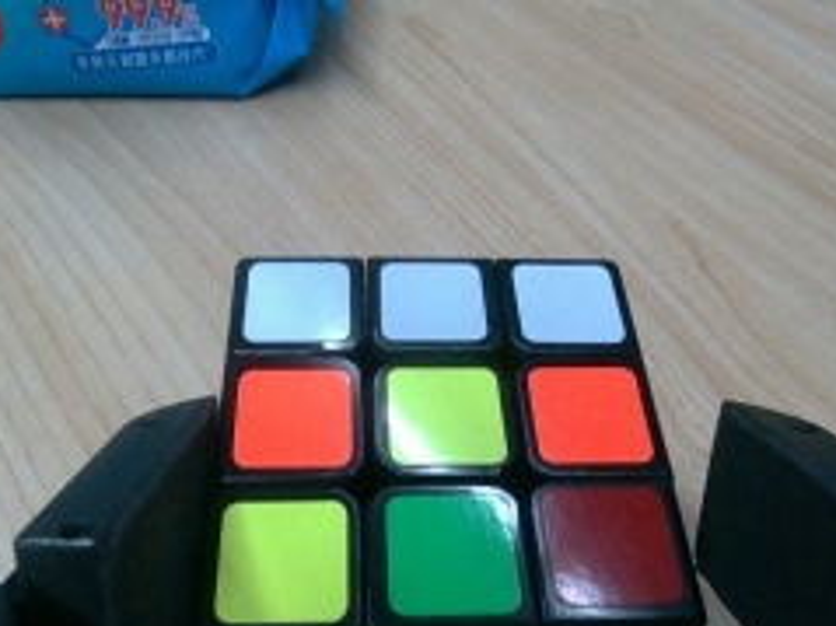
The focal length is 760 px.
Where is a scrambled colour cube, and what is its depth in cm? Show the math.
Position in the image: (442, 463)
Endpoints: (218, 500), (673, 500)
Size in the image = 673 - 218 = 455 px
True size ≈ 4.9 cm
Distance = focal length × true size / size in the image = 760 × 4.9 / 455 = 8.2 cm
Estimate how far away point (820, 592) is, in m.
0.075
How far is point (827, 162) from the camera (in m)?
0.213
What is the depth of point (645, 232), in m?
0.195
